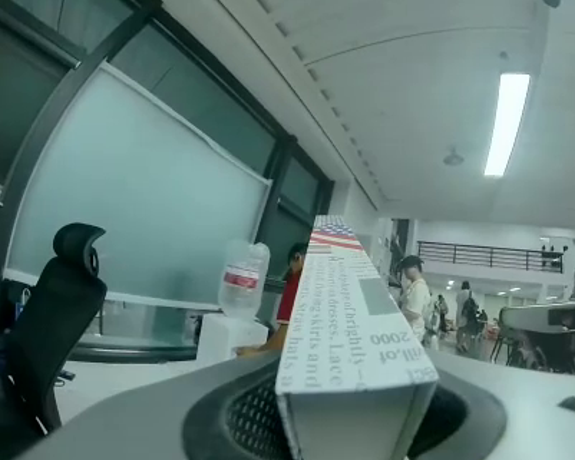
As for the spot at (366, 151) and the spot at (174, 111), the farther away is the spot at (366, 151).
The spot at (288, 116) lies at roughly 196 centimeters from the camera.
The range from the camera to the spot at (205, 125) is 166 centimeters.
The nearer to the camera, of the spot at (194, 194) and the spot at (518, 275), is the spot at (194, 194).
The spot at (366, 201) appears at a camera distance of 323 centimeters.
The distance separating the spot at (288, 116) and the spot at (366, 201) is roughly 187 centimeters.
